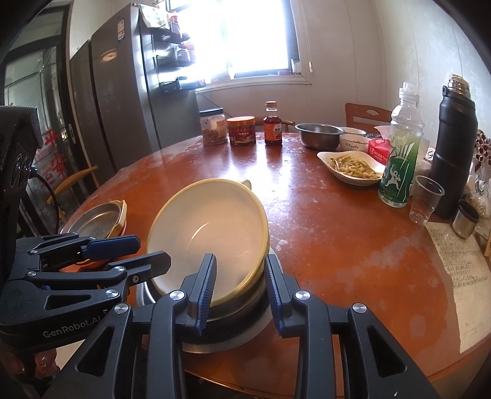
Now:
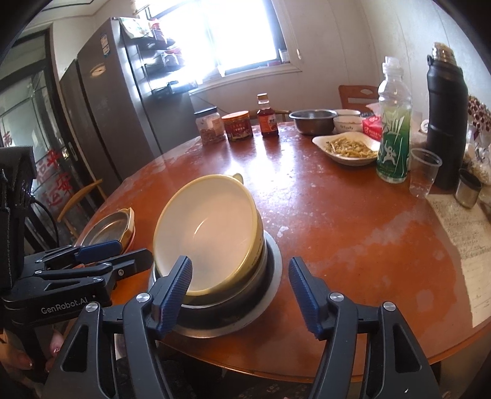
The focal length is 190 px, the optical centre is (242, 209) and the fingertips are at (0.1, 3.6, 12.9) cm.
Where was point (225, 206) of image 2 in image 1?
[230, 214]
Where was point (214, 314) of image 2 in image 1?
[212, 329]
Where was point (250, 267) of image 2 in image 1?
[255, 281]
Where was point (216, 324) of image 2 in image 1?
[211, 340]
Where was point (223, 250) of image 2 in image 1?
[222, 259]
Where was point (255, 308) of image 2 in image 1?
[251, 327]
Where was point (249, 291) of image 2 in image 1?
[250, 307]
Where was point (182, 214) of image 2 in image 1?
[181, 216]
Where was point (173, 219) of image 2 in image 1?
[171, 219]
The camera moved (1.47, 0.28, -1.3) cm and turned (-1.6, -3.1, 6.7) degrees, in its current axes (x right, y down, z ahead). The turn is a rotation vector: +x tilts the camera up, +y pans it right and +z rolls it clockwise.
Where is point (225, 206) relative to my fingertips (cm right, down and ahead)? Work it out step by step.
Match in image 1: (230, 214)
Lens distortion: small
Without the rotation = (230, 214) rotated by (1.6, 3.1, -6.7) degrees = (241, 209)
Shift in x = 241 - 225 = 16 px
Pixels from centre = 241 - 242 = -1 px
Depth = (focal length * move right - pixels from centre * move ahead) / shift = (190 * 1.47 - (-1) * (-1.3)) / 16 = (279.3 - 1.3) / 16 = 278 / 16 = 17.4 cm
Right of the camera = (x - centre x) * depth / focal length = (225 - 242) * 17.4 / 190 = -1.6 cm
Down from the camera = (y - centre y) * depth / focal length = (206 - 209) * 17.4 / 190 = -0.3 cm
Offset = (right, down, depth) - fingertips = (-1.6, -0.3, 17.4) - (0.1, 3.6, 12.9) = (-1.7, -3.9, 4.5) cm
Would closing now pinch that exact spot? no
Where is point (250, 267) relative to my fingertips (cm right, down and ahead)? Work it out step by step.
Match in image 1: (255, 281)
Lens distortion: small
Without the rotation = (255, 281) rotated by (1.6, 3.1, -6.7) degrees = (273, 273)
Shift in x = 273 - 250 = 23 px
Pixels from centre = 273 - 242 = 31 px
Depth = (focal length * move right - pixels from centre * move ahead) / shift = (190 * 1.47 - 31 * (-1.3)) / 23 = (279.3 - (-40.3)) / 23 = 319.6 / 23 = 13.9 cm
Right of the camera ≈ 0.6 cm
Down from the camera ≈ 4.4 cm
Offset = (right, down, depth) - fingertips = (0.6, 4.4, 13.9) - (0.1, 3.6, 12.9) = (0.5, 0.8, 1.0) cm
Would closing now pinch that exact spot? maybe
